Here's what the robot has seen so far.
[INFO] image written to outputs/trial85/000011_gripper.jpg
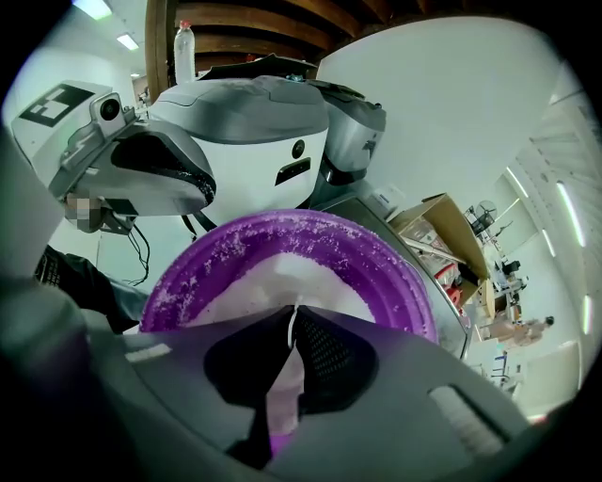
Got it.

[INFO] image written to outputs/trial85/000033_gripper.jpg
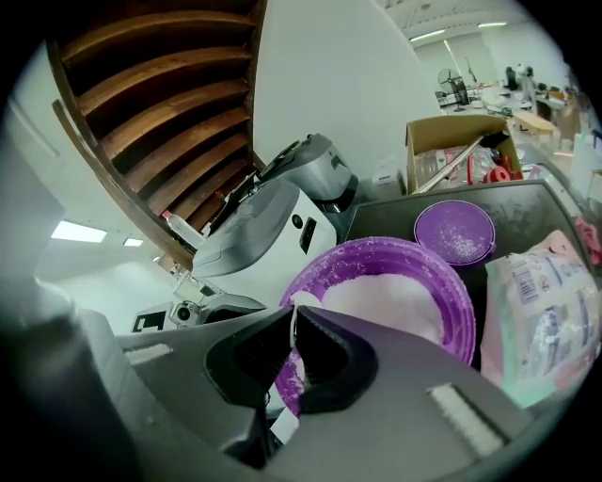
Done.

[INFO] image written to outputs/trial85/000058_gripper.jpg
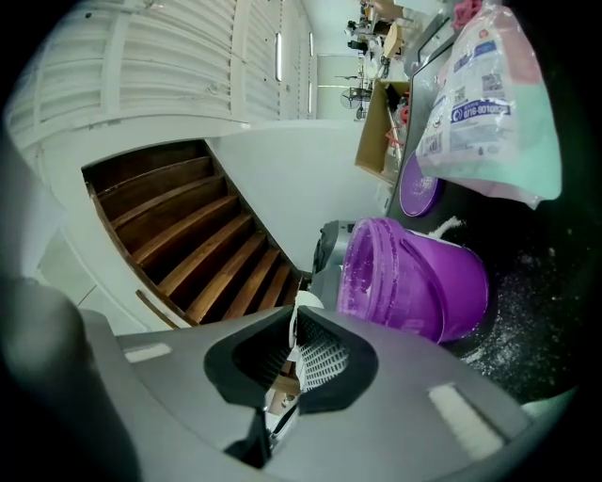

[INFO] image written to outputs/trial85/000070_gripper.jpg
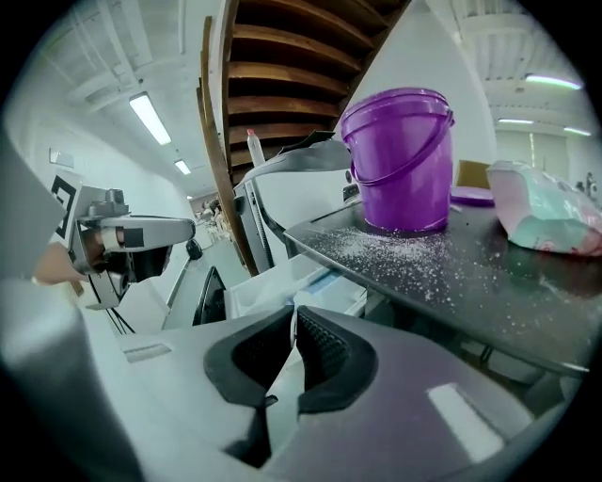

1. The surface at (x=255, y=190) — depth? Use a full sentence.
The z-distance from the camera to the surface at (x=255, y=190) is 22.9 in.
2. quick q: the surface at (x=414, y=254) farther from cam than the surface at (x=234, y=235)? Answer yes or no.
no
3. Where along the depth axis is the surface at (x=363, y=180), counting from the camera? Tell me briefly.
The surface at (x=363, y=180) sits 7.0 in from the camera.
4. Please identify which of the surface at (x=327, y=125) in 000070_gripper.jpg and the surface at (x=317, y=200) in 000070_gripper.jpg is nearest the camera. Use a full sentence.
From the camera's viewpoint, the closer of the surface at (x=327, y=125) in 000070_gripper.jpg and the surface at (x=317, y=200) in 000070_gripper.jpg is the surface at (x=317, y=200) in 000070_gripper.jpg.
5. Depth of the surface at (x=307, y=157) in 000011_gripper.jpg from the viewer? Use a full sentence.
The estimated depth of the surface at (x=307, y=157) in 000011_gripper.jpg from the camera is 15.9 in.
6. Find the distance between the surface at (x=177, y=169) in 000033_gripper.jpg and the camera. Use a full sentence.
The depth at the surface at (x=177, y=169) in 000033_gripper.jpg is 33.6 in.
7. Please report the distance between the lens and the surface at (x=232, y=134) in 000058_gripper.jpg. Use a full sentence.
The estimated depth of the surface at (x=232, y=134) in 000058_gripper.jpg from the camera is 48.9 in.
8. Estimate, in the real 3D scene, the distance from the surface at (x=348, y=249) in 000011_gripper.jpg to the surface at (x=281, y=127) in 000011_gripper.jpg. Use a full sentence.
The estimated distance from the surface at (x=281, y=127) in 000011_gripper.jpg to the surface at (x=348, y=249) in 000011_gripper.jpg is 11.8 in.
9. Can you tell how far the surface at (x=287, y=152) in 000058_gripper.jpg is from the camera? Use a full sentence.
Along the camera's viewing axis, the surface at (x=287, y=152) in 000058_gripper.jpg is 48.6 in out.
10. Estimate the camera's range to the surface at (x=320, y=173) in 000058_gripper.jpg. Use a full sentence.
The camera sees the surface at (x=320, y=173) in 000058_gripper.jpg at a depth of 49.7 in.
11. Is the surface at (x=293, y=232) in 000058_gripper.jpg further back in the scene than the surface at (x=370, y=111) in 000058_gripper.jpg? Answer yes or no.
yes
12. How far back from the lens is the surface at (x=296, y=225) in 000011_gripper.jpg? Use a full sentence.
The distance between the lens and the surface at (x=296, y=225) in 000011_gripper.jpg is 3.8 in.
